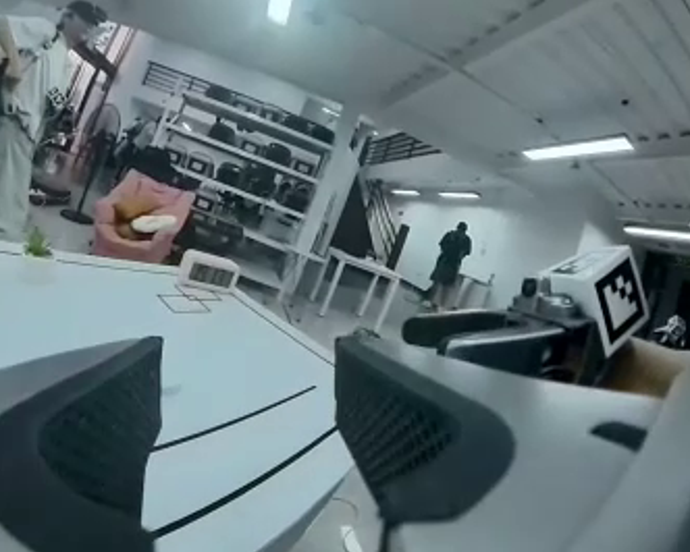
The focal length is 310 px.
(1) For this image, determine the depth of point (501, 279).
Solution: 5.324 m
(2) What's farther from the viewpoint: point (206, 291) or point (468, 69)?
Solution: Point (468, 69)
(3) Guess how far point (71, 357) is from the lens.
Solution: 0.063 m
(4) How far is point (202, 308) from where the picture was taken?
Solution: 0.608 m
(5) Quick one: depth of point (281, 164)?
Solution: 3.512 m
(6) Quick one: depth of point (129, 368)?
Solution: 0.074 m
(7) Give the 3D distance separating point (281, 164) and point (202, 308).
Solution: 3.245 m
